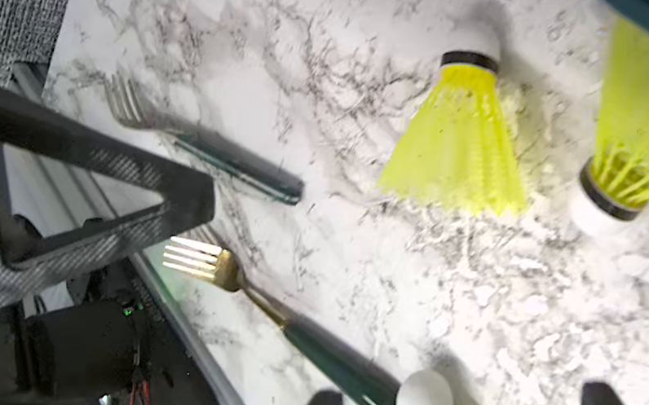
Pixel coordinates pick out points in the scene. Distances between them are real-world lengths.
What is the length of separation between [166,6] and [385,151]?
0.775ft

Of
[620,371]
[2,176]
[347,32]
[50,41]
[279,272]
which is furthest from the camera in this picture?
[50,41]

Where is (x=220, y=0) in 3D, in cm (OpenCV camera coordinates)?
(-6.9, -13.2, 39.1)

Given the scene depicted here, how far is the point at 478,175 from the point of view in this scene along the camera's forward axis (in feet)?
0.67

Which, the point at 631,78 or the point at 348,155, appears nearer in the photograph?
the point at 631,78

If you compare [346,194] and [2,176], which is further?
[346,194]

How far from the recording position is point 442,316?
10.85 inches

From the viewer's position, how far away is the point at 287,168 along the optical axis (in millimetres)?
350

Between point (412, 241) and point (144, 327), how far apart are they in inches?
9.56

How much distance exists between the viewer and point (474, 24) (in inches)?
9.78

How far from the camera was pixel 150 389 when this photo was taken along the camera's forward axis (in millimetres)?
447

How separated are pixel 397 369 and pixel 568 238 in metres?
0.12

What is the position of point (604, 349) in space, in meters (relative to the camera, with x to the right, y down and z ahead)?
(0.116, 0.057, 0.217)

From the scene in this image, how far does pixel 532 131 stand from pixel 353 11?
0.13 meters

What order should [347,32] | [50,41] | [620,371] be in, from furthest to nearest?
[50,41], [347,32], [620,371]

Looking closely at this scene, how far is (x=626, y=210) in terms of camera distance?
0.602ft

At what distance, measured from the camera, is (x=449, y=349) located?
27.4 cm

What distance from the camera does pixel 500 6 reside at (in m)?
0.24

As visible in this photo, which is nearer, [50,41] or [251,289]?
[251,289]

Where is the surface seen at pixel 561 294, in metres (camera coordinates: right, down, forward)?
(0.103, 0.038, 0.229)

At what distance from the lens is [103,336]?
0.44 m

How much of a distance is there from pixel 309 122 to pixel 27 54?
431 millimetres

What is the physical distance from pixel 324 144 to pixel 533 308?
0.487ft
